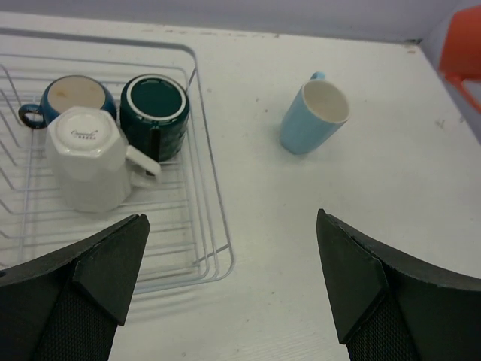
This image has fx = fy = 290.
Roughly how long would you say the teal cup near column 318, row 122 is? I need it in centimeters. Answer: About 12.4 cm
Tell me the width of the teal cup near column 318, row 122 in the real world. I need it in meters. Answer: About 0.073 m
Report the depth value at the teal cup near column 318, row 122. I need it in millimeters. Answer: About 414 mm
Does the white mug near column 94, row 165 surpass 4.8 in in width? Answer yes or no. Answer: No
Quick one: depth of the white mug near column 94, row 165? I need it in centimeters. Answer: About 27.4 cm
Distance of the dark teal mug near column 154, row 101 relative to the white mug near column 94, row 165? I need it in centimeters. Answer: About 11.3 cm
